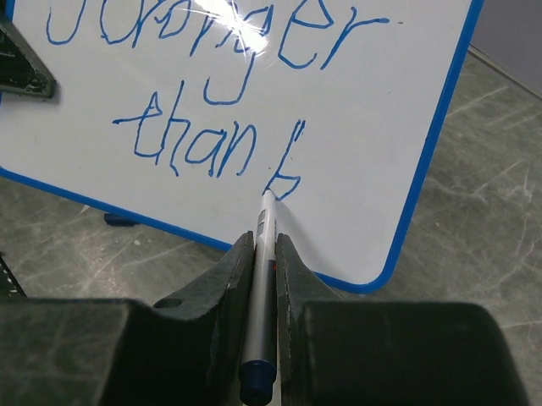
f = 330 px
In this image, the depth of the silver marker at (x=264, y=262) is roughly 13 centimeters.
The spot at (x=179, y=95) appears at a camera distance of 21 centimeters.
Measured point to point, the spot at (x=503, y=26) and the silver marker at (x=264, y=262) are 60 centimeters apart.
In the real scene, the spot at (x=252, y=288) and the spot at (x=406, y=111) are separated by 14 centimeters, point to point.
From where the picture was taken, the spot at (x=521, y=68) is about 53 centimeters away.
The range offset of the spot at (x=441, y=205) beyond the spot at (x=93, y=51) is 22 centimeters.
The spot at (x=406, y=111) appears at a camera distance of 19 centimeters.
